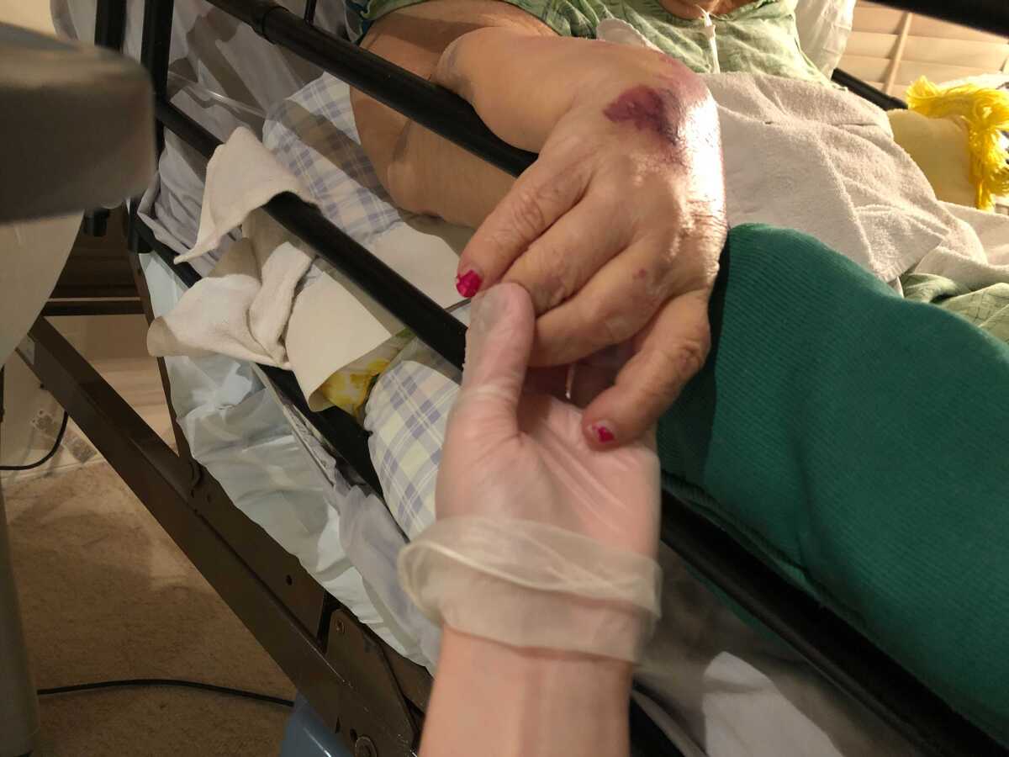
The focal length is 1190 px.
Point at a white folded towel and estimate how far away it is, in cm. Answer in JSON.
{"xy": [821, 166], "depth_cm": 70.0}
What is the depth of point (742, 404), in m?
0.573
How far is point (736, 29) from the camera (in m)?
0.955
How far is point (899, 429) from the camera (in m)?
0.526
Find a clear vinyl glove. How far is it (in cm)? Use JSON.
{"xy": [536, 510], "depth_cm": 54.4}
